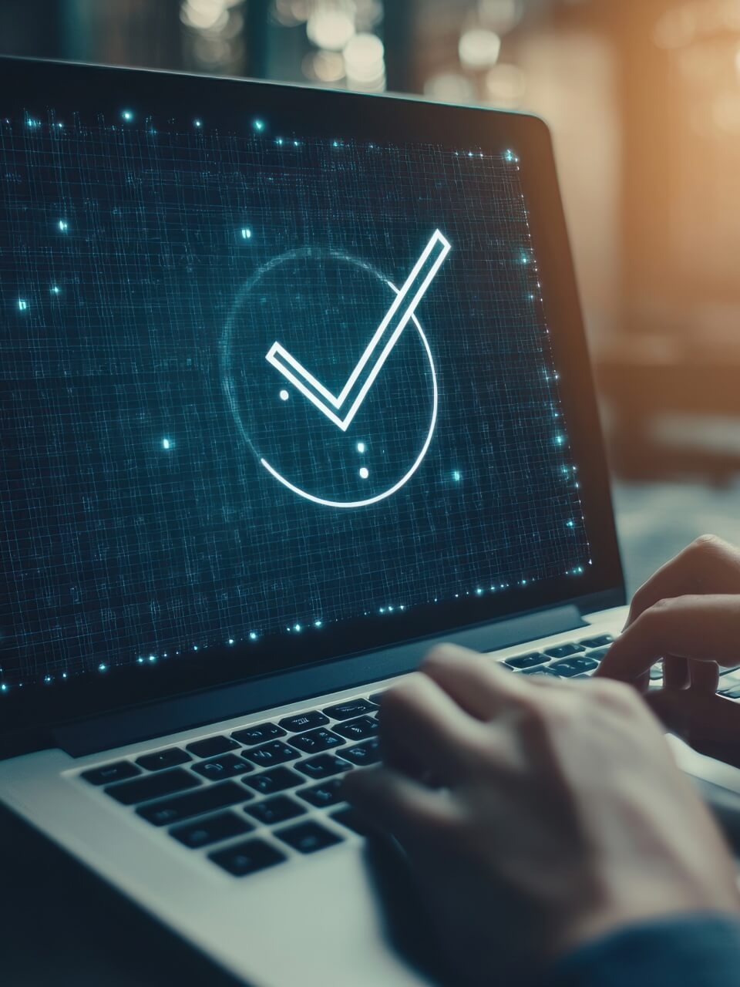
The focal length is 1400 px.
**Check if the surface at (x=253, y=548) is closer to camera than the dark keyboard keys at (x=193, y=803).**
No

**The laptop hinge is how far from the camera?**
477 millimetres

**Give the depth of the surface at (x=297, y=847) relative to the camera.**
376 millimetres

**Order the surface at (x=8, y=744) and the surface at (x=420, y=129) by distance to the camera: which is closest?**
The surface at (x=8, y=744)

